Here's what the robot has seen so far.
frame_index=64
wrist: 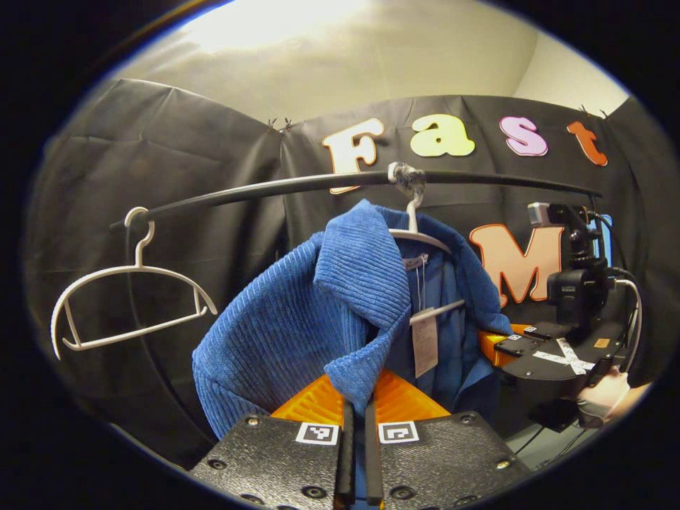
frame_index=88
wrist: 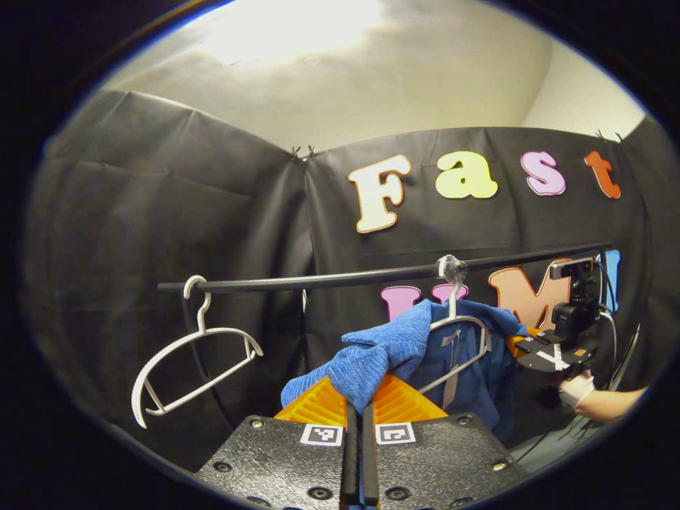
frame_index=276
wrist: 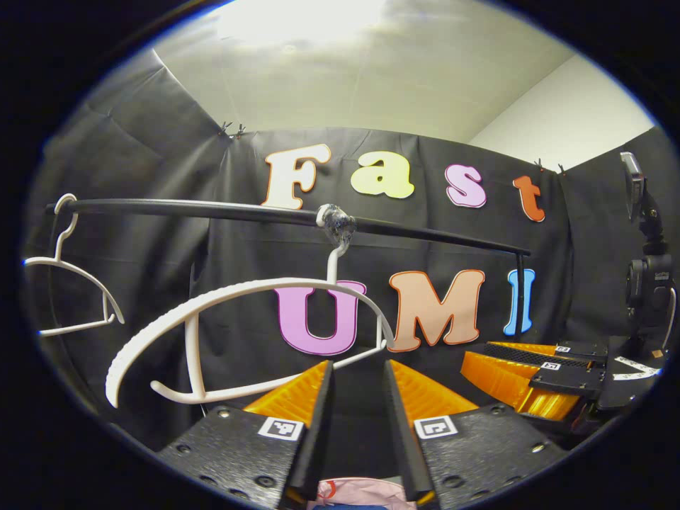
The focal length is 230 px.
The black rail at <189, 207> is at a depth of fifteen centimetres.
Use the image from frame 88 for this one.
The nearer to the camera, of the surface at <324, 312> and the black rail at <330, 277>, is the black rail at <330, 277>.
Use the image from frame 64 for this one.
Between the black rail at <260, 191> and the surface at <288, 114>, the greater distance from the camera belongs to the surface at <288, 114>.
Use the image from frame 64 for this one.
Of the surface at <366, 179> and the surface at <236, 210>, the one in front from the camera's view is the surface at <366, 179>.
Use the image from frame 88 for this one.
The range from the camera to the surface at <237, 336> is sixty centimetres.
